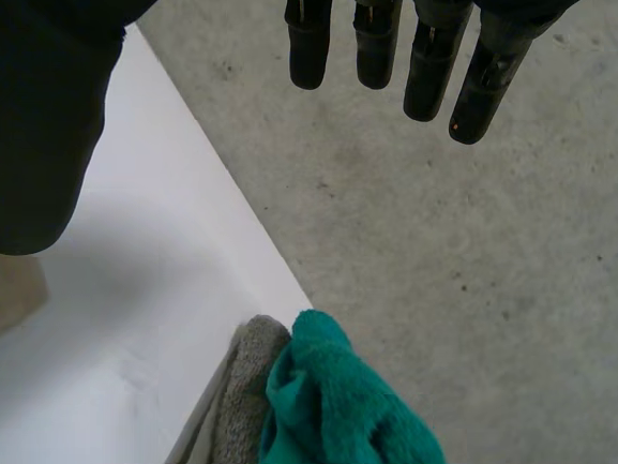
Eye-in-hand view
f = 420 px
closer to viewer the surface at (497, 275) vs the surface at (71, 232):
The surface at (71, 232).
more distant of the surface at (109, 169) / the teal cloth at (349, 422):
The surface at (109, 169).
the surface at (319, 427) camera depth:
214 millimetres.
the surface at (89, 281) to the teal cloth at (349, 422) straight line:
175 millimetres.
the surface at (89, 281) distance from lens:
253 millimetres.
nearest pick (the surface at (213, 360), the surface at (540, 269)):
The surface at (213, 360).
